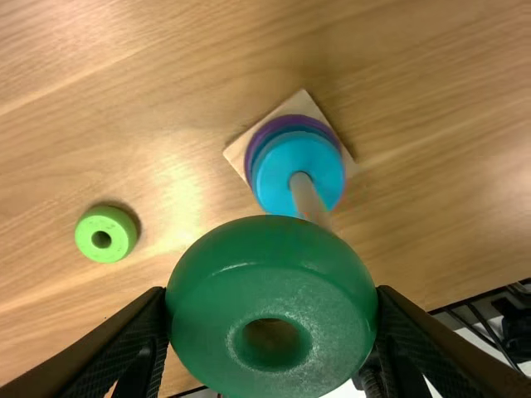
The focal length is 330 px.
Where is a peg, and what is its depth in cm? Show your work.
Position in the image: (309, 196)
Edge pixels: (297, 209), (320, 199)
Apparent size = sqrt((320 - 297)**2 + (209 - 199)**2) = 25 px
Real size ~ 1.4 cm
Depth = focal length * real size / apparent size = 330 * 1.4 / 25 = 18.5 cm
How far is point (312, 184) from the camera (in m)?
0.198
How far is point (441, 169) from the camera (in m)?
0.298
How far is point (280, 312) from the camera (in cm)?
7.8
